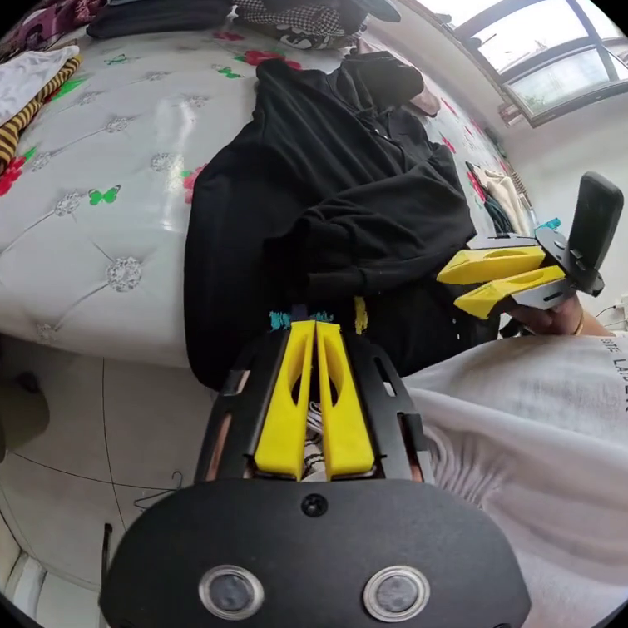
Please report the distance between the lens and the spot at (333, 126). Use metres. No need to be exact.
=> Around 0.33 m
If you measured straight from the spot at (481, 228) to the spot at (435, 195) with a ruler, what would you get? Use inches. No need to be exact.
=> Around 15 in
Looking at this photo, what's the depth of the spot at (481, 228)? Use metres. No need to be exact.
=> Around 0.62 m
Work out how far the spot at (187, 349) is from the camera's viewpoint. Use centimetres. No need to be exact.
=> Around 21 cm
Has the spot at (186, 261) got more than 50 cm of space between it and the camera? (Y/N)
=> N
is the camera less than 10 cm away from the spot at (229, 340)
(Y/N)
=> N
